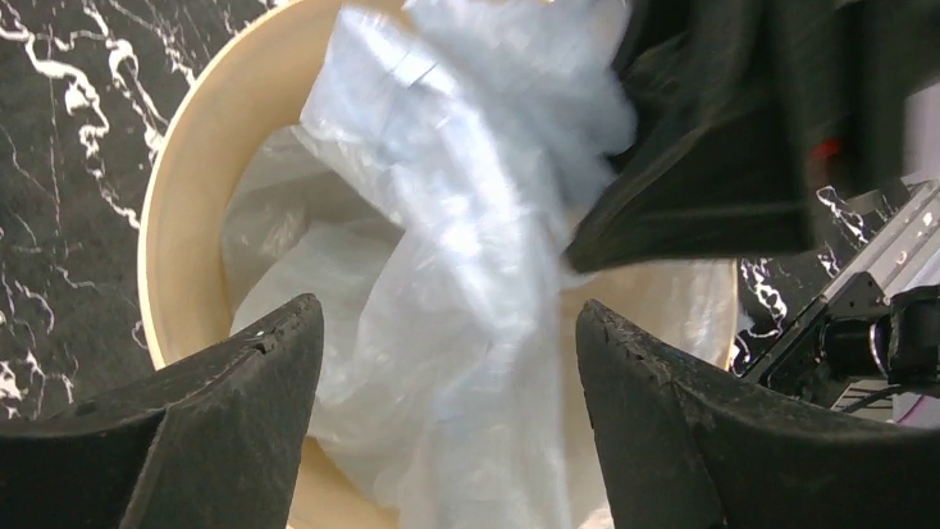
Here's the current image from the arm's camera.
Suppose the image is mirrored so that its top and bottom trade places. Is the tan bin @ (249,94) then on the right or left side? Answer: left
If a pan meant to centre the tan bin @ (249,94) went the wrong way, which edge of the view would the tan bin @ (249,94) drift toward, right or left? Answer: left
